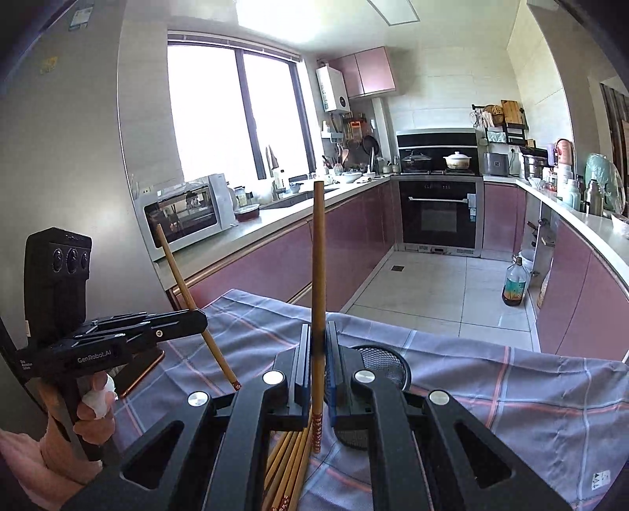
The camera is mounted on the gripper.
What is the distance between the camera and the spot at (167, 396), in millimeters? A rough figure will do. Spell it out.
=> three hundred fifteen millimetres
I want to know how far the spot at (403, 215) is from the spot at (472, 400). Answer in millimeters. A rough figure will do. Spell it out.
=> two thousand two hundred twenty-five millimetres
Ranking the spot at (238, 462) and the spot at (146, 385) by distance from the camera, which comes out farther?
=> the spot at (146, 385)
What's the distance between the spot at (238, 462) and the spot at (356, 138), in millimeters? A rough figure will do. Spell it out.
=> two thousand eight hundred fifty-three millimetres
